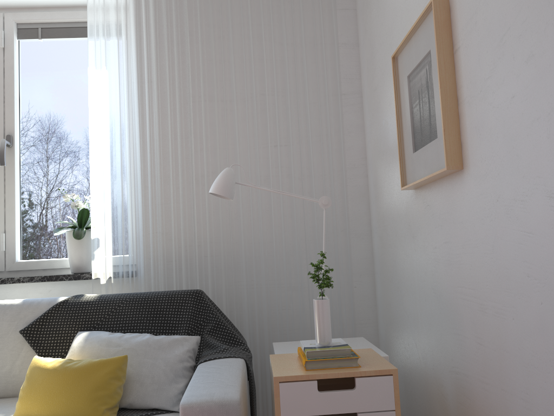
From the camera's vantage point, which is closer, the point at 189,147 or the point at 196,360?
the point at 196,360

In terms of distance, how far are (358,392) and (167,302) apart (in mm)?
1024

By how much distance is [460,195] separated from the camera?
142cm

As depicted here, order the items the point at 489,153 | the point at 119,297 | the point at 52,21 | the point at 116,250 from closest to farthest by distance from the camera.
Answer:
the point at 489,153
the point at 119,297
the point at 116,250
the point at 52,21

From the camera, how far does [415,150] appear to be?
5.45 ft

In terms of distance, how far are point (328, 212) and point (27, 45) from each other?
196 cm

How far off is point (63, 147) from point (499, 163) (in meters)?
2.33

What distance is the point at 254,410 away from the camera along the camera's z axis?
2026 mm

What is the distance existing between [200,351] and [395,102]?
1270 millimetres

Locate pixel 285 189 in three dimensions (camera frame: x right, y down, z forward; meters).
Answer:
(0.04, -0.13, 2.42)

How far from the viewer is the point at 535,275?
1061 mm

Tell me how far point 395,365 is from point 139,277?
127 cm

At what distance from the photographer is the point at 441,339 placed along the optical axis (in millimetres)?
1622

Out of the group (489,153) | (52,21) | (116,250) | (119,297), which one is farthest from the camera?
(52,21)

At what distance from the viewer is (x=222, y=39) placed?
2.47 meters

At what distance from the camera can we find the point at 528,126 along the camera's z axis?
106 cm

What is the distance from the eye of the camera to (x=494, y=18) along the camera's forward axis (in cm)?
118

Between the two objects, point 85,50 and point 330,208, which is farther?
point 85,50

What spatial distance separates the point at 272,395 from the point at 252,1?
1961 mm

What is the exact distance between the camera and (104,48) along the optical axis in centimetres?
244

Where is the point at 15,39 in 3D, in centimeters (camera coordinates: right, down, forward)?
(-147, -100, 270)

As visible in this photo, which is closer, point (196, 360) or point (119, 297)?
point (196, 360)

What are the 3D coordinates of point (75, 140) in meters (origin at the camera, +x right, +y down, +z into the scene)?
(-1.14, -0.43, 2.71)
